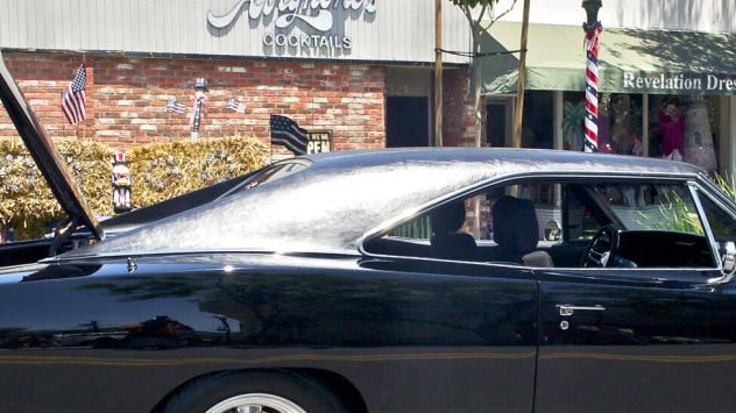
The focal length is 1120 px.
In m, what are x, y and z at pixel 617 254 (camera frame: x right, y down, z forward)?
(1.10, 0.21, 4.88)

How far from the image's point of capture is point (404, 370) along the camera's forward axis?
411cm

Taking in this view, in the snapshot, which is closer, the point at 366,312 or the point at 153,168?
the point at 366,312

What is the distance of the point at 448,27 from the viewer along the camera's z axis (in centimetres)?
1761

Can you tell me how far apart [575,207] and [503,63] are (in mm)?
12175

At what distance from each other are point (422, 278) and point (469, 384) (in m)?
0.44

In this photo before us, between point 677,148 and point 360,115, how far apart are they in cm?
582

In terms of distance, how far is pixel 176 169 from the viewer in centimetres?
1354

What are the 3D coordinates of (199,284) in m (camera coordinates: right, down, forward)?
(-0.58, 0.27, 3.99)

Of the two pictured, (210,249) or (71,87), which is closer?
(210,249)

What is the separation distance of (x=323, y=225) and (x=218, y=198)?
18.1 inches

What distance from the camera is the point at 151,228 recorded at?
4254 millimetres

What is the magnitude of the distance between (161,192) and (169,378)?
31.8 ft

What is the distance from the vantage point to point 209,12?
16726 mm

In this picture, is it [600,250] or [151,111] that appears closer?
[600,250]

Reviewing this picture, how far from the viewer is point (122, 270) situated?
13.1 feet

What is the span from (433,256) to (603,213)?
102cm

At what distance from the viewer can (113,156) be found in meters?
13.2

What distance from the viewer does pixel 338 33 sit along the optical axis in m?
17.3

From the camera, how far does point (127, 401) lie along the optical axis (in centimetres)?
395

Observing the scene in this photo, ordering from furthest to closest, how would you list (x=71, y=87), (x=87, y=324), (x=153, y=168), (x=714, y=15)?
(x=714, y=15) > (x=71, y=87) > (x=153, y=168) > (x=87, y=324)

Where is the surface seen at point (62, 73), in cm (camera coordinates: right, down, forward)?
(-421, -184, 1635)

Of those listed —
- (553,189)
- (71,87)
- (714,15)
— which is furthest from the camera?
(714,15)
